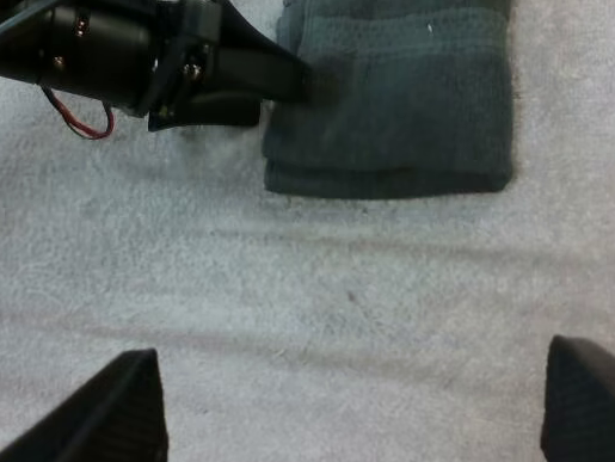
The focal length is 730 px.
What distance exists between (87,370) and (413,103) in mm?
268

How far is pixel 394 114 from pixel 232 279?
0.144 metres

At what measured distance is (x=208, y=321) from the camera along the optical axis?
0.456m

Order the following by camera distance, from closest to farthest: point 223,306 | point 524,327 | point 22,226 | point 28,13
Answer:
point 28,13 < point 524,327 < point 223,306 < point 22,226

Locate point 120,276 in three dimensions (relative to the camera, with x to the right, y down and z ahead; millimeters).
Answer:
(-125, 30, 487)

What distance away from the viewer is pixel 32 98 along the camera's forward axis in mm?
556

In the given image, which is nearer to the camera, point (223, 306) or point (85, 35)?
point (85, 35)

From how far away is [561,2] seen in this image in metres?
0.434

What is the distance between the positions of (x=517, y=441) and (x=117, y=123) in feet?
1.112

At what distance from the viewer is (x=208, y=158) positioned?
0.488m

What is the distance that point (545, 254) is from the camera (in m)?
0.398

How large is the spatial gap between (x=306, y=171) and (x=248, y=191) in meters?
0.044

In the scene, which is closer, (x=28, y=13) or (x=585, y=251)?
(x=28, y=13)

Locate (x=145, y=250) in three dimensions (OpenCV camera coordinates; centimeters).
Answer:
(-10.8, 1.3, 48.6)

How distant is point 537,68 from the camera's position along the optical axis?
42.8cm

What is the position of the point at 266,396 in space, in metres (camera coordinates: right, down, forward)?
(-0.024, 0.098, 0.430)

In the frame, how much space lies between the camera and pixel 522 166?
1.363 ft

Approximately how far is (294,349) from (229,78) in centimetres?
16.2

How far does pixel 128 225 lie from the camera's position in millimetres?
495

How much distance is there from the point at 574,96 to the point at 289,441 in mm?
256

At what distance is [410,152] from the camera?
420 mm

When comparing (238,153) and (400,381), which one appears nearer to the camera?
(400,381)

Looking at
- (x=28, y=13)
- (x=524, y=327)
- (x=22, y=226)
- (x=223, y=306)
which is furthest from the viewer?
(x=22, y=226)
